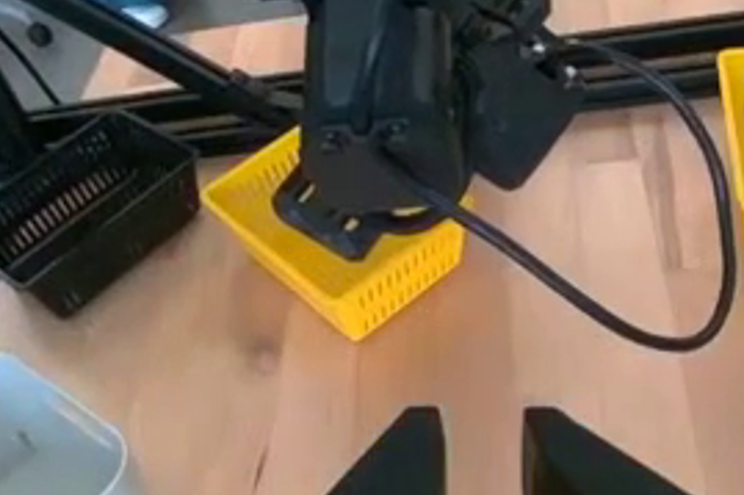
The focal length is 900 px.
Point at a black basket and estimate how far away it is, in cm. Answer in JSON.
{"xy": [98, 181], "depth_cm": 69.1}
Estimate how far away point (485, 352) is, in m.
0.537
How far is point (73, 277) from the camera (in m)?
0.597
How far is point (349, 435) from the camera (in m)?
0.514
